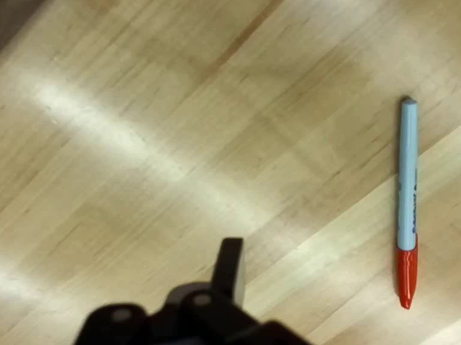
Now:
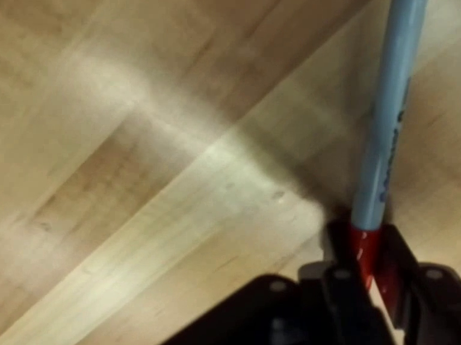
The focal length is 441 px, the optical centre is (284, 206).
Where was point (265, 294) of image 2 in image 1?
on the gripper
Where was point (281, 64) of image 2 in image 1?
[376, 180]
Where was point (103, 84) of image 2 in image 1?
[275, 192]
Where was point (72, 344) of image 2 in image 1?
out of view
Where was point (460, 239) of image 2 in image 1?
out of view
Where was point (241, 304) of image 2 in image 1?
on the gripper
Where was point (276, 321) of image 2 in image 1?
on the gripper
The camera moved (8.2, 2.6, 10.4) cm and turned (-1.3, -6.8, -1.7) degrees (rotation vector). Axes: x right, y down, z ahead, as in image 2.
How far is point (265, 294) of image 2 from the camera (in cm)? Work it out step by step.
In image 1: it moves with the camera, so can't triangulate
Estimated depth ≈ 11.4 cm
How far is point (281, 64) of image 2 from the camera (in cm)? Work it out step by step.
In image 1: (376, 180)
Lens distortion: small
Without the rotation = (376, 180) rotated by (1.3, 6.8, 1.7) degrees = (433, 173)
Disparity in x = 433 - 281 = 152 px
Pixels from centre = 433 - 284 = 149 px
Depth = (focal length * move right - pixels from centre * move ahead) / disparity = (441 * 8.2 - 149 * 10.4) / 152 = (3616.2 - 1549.6) / 152 = 2066.6 / 152 = 13.6 cm
